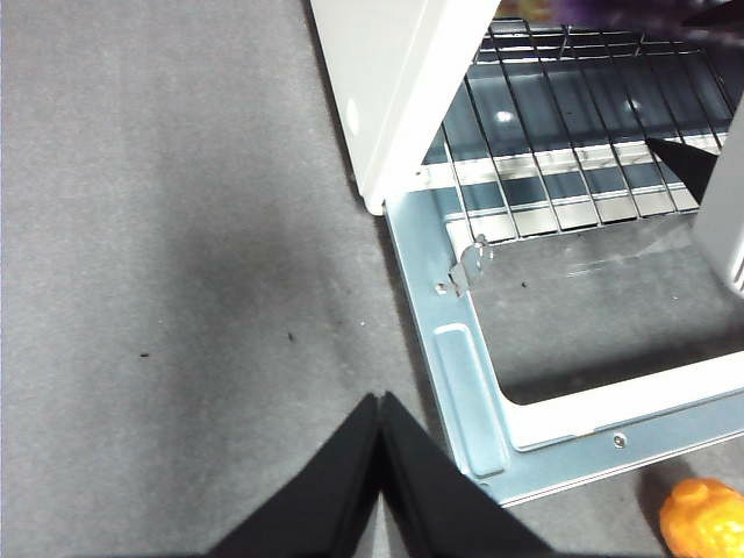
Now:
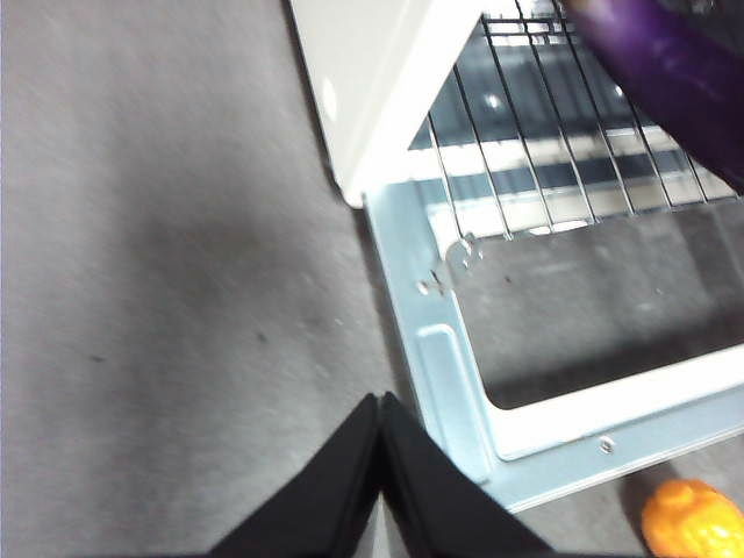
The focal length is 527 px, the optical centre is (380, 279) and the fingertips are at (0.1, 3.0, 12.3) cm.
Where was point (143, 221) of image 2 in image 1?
[185, 231]
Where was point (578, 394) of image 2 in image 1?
[592, 392]
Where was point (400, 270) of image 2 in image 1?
[418, 273]
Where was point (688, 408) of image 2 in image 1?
[701, 407]
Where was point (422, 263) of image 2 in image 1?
[439, 266]
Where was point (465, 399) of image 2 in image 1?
[481, 393]
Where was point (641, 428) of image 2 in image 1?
[654, 425]
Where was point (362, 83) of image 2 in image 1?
[379, 100]
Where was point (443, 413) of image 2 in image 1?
[460, 406]
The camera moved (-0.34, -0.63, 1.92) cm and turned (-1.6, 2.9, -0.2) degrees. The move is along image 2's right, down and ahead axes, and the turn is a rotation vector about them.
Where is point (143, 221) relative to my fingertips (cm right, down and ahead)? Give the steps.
Same point in image 1: (185, 231)
Lens distortion: small, but the shift is too small to rely on once the turn is undone
Depth ≈ 27.5 cm
Right of the camera = (x - centre x) · depth / focal length = (143 - 380) · 27.5 / 527 = -12.4 cm
Down from the camera = (y - centre y) · depth / focal length = (221 - 279) · 27.5 / 527 = -3.0 cm
Offset = (right, down, depth) - fingertips = (-12.4, -3.0, 27.5) - (0.1, 3.0, 12.3) = (-12.5, -6.0, 15.2) cm
Between the fingers? no
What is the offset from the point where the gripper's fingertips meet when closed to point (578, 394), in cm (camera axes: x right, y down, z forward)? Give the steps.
Same point in image 1: (592, 392)
Lens distortion: small
Corrected for the turn = (592, 392) rotated by (1.6, -2.9, 0.2) degrees = (560, 375)
Parallax in y = 375 - 394 = -19 px
Pixels from centre = 375 - 279 = 96 px
Depth = (focal length · move down - pixels from centre · move ahead) / parallax = (527 · (-0.63) - 96 · 1.92) / (-19) = (-332.01 - 184.32) / (-19) = -516.33 / (-19) = 27.2 cm
Right of the camera = (x - centre x) · depth / focal length = (578 - 380) · 27.2 / 527 = 10.2 cm
Down from the camera = (y - centre y) · depth / focal length = (394 - 279) · 27.2 / 527 = 5.9 cm
Offset = (right, down, depth) - fingertips = (10.2, 5.9, 27.2) - (0.1, 3.0, 12.3) = (10.1, 2.9, 14.9) cm
Between the fingers? no
